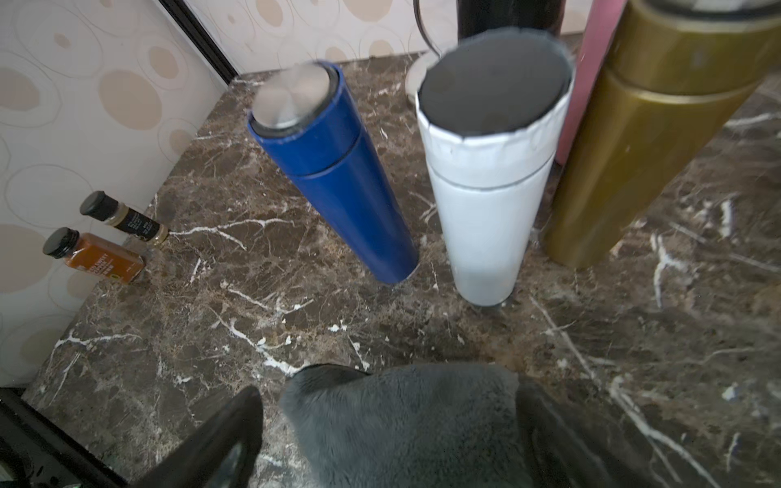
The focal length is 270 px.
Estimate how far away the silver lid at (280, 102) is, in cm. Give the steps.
Actual size ≈ 4.8 cm
Edge pixels: (255, 120), (326, 70)
Size in pixels = √((326 - 255)² + (120 - 70)²) = 87 px
Depth = focal length · actual size / size in pixels = 270 · 4.8 / 87 = 14.9 cm
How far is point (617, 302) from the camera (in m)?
0.26
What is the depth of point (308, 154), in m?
0.15
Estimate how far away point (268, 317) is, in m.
0.36
